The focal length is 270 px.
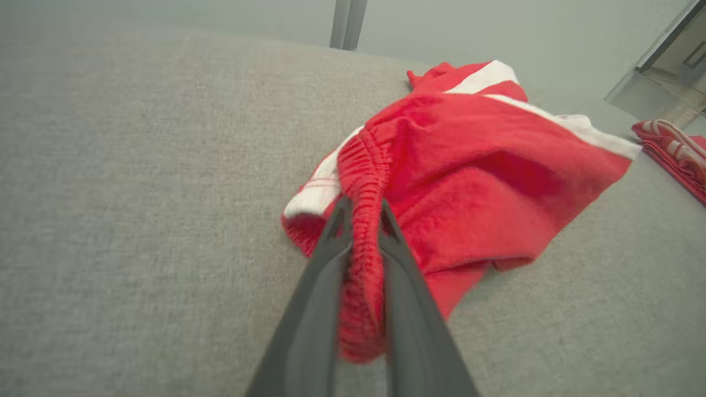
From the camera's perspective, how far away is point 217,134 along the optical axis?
16.7 cm

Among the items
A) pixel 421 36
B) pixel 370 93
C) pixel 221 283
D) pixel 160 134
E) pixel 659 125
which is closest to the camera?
pixel 221 283

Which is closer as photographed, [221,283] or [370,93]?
[221,283]

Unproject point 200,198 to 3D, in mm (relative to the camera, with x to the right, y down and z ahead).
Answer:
(-80, 6, 135)

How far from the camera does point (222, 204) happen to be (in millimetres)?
135

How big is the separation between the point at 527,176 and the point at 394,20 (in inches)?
24.54

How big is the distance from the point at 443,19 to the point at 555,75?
18.52 inches

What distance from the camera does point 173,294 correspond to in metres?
0.10

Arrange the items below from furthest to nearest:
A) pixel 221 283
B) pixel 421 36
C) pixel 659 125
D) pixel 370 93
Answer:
pixel 421 36 > pixel 659 125 > pixel 370 93 > pixel 221 283

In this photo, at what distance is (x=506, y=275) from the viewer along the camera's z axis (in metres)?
0.15

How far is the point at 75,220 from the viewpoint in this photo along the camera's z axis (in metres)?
0.11

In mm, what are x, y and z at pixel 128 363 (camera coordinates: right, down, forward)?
(-80, 62, 87)

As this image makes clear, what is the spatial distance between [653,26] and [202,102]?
4.256 feet

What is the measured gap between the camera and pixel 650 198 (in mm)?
247

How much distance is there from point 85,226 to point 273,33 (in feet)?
1.90

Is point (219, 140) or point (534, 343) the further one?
point (219, 140)

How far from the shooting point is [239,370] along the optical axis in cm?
9.4

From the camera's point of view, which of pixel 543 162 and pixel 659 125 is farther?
pixel 659 125

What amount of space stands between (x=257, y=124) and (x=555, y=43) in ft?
3.08

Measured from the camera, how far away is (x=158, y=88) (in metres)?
0.18

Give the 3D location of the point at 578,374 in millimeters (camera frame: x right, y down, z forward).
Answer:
(107, 92, 123)

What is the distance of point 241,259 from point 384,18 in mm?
663

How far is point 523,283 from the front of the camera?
0.480ft
